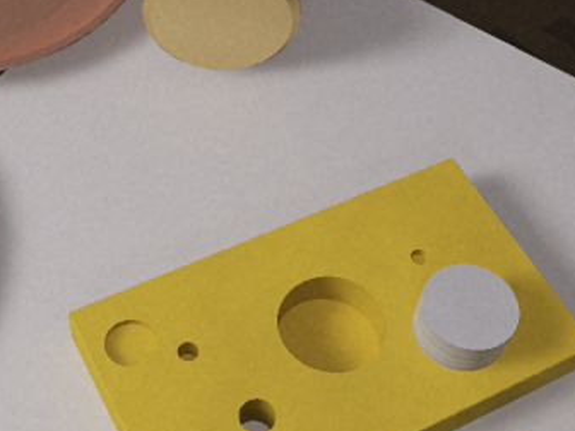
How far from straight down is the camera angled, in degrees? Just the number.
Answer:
35
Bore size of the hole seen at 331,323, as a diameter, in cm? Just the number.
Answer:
4
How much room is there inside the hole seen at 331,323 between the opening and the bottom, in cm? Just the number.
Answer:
2
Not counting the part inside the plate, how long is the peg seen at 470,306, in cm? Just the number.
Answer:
2
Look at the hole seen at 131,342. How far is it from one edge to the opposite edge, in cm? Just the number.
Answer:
2
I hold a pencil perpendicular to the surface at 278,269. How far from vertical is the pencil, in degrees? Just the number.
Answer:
0
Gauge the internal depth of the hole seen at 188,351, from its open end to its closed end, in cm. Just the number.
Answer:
1
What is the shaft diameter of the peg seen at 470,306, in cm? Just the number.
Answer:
4
